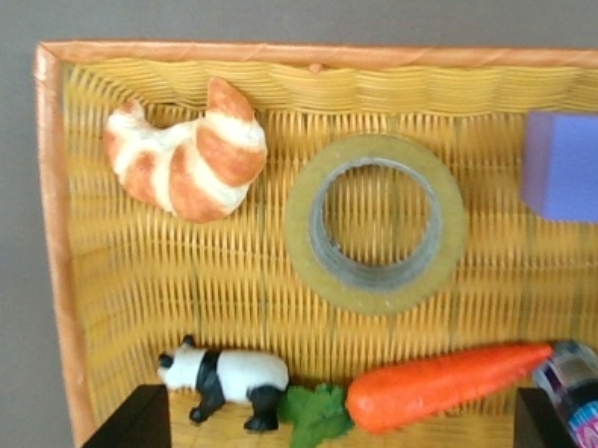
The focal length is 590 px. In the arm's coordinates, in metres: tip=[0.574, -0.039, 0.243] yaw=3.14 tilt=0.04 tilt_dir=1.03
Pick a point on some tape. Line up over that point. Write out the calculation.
Tape: at (351, 285)
Spot straight below the gripper: (371, 246)
Error right in the image ~ -0.011 m
Error up in the image ~ -0.015 m
Image right, in the arm's axes = (cos(yaw), sin(yaw)) = (cos(3.14), sin(3.14)) = (-1.000, 0.002)
Image up, in the arm's axes = (-sin(yaw), cos(yaw)) = (-0.002, -1.000)
Move = error right * image right + error up * image up = -0.011 * (-1.000, 0.002) + (-0.015) * (-0.002, -1.000) = (0.011, 0.015) m
New position = tip + move = (0.574, -0.039) + (0.011, 0.015) = (0.585, -0.024) m
Length of the move = sqrt(0.011**2 + 0.015**2) = 0.019 m
Lined up before the move (within 0.02 m)? 0.019 < 0.02, so yes
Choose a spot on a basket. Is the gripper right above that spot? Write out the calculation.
Basket: at (143, 277)
Spot straight below the gripper: (371, 246)
Error right in the image ~ -0.160 m
Error up in the image ~ -0.018 m
Image right, in the arm's axes = (cos(yaw), sin(yaw)) = (cos(3.14), sin(3.14)) = (-1.000, 0.002)
Image up, in the arm's axes = (-sin(yaw), cos(yaw)) = (-0.002, -1.000)
Move = error right * image right + error up * image up = -0.160 * (-1.000, 0.002) + (-0.018) * (-0.002, -1.000) = (0.160, 0.018) m
New position = tip + move = (0.574, -0.039) + (0.160, 0.018) = (0.734, -0.021) m
Length of the move = sqrt(0.160**2 + 0.018**2) = 0.161 m
Lined up (within 0.02 m)? 0.161 >= 0.02, so no
